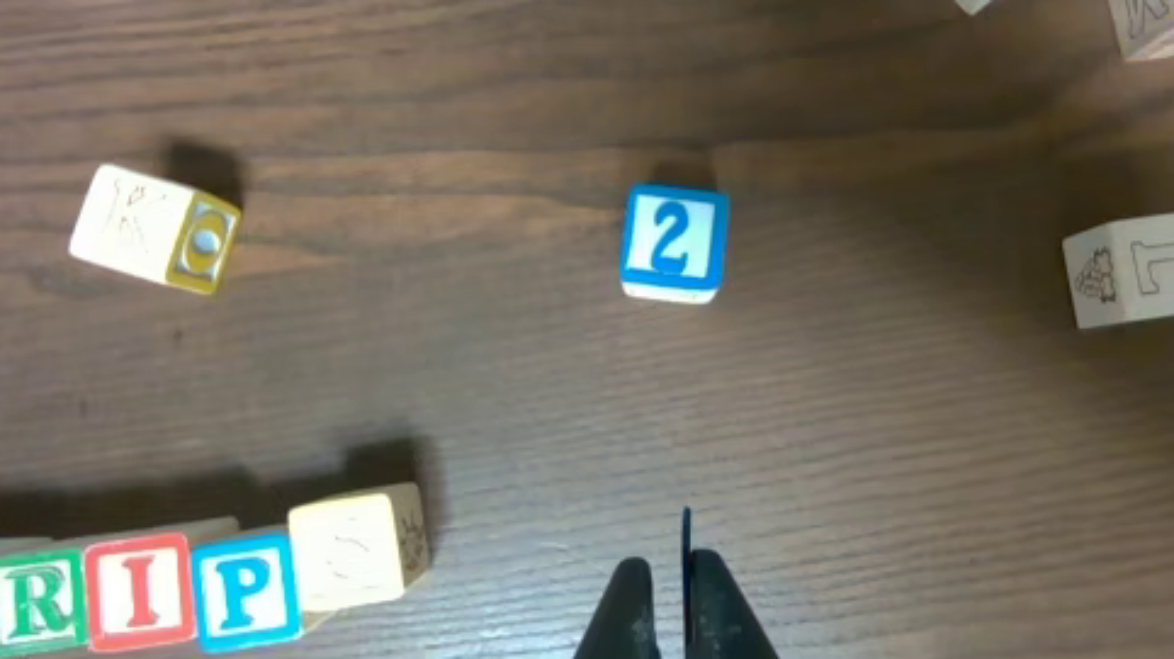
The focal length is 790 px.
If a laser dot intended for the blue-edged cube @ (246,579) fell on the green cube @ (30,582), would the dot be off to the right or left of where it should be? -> Left.
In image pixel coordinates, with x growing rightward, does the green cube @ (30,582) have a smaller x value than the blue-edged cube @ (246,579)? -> Yes.
